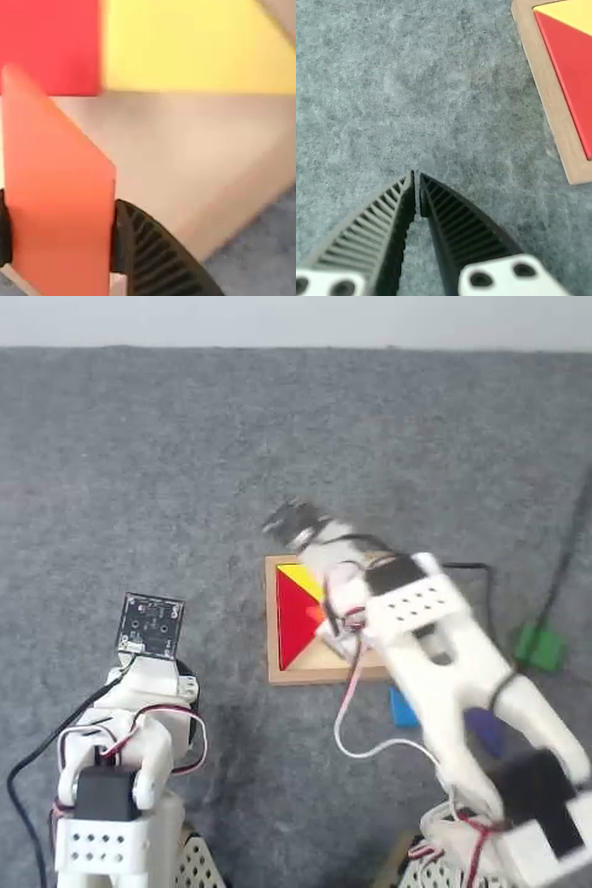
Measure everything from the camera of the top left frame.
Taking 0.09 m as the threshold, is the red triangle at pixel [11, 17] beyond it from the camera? Yes.
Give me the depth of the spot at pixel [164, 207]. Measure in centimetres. Close to 17.0 cm.
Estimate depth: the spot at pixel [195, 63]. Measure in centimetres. 15.4 cm from the camera.
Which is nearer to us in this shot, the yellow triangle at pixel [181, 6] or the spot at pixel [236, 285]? The nearer one is the yellow triangle at pixel [181, 6].
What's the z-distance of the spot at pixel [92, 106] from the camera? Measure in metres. Around 0.156 m.
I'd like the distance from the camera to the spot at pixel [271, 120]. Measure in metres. Looks like 0.169 m.
